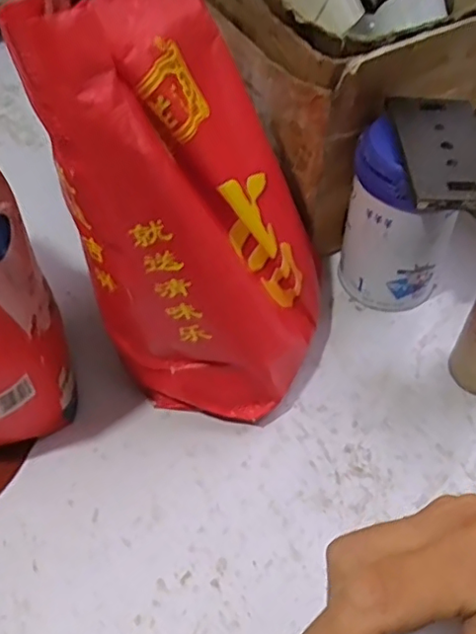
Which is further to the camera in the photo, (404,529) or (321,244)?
(321,244)

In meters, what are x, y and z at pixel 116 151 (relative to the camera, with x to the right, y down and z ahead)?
(-0.081, -0.111, 0.442)

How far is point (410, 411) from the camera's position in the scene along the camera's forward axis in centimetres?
64.5

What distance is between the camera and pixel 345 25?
0.691m

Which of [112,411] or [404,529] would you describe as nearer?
[404,529]

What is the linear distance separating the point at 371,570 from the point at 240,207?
447 millimetres

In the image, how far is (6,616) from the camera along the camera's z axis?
1.707 ft

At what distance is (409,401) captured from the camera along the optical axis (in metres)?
0.650

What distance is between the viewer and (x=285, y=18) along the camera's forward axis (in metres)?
0.654

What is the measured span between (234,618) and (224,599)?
1.9 centimetres

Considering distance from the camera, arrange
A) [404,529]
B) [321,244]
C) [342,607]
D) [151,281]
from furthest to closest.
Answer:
1. [321,244]
2. [151,281]
3. [404,529]
4. [342,607]

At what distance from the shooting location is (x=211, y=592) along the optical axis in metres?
0.529

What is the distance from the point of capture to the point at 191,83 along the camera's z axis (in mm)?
562

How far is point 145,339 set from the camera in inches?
23.35

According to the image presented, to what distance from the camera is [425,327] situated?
739 mm

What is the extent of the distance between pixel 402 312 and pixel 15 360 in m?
0.450

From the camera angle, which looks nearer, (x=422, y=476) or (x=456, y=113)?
(x=422, y=476)

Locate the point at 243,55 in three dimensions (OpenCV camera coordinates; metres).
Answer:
(0.010, -0.286, 0.716)

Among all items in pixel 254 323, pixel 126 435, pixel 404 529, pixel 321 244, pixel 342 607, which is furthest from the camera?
pixel 321 244

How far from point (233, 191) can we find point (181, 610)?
38.3cm

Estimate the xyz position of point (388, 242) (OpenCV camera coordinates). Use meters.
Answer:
(0.169, -0.082, 0.673)

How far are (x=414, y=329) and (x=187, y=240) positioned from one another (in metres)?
0.363

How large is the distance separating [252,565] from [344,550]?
0.387 metres
